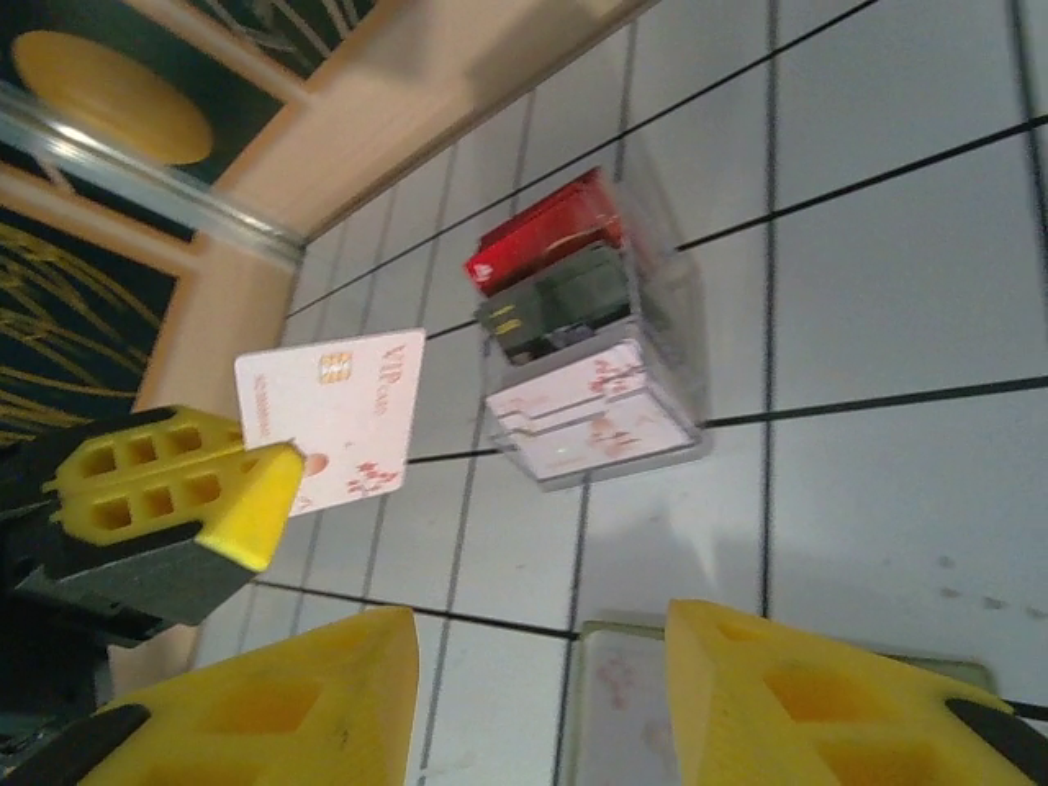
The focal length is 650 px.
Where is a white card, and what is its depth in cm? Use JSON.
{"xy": [336, 418], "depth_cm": 20.4}
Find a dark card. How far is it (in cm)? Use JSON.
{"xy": [565, 295], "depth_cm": 30.9}
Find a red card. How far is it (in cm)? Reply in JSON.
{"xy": [549, 230], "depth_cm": 31.3}
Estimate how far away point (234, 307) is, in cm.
81.6
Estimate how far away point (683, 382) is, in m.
0.294
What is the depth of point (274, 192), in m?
0.765
